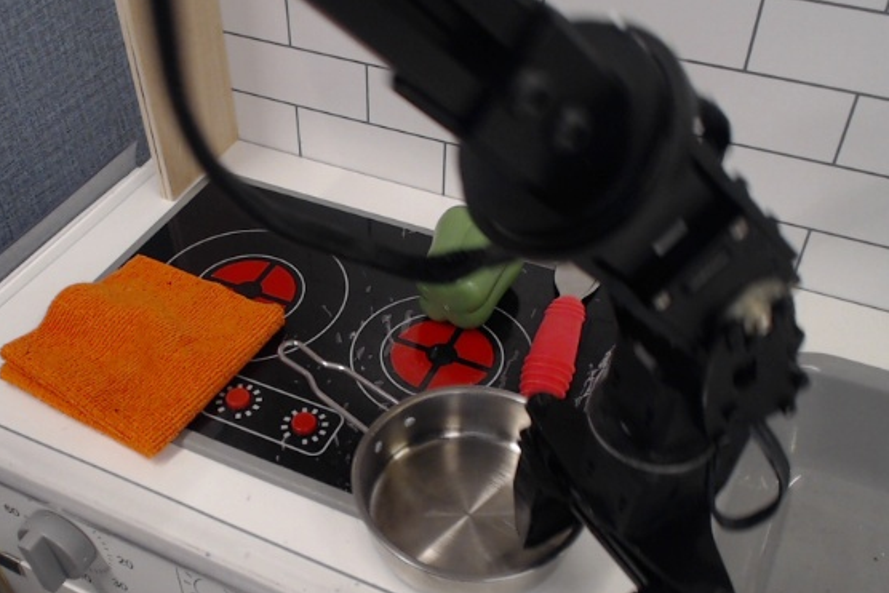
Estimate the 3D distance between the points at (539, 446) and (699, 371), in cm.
10.5
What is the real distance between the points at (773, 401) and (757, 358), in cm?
3.1
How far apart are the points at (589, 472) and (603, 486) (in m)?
0.008
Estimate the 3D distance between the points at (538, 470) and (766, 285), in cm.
14.1
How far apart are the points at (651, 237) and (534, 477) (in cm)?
16.4
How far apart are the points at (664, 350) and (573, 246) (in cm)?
10.0
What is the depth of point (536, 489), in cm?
36.4
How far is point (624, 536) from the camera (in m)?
0.324
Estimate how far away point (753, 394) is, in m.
0.269
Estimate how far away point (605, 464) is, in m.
0.316
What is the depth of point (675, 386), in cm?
26.5
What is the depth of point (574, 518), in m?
0.398
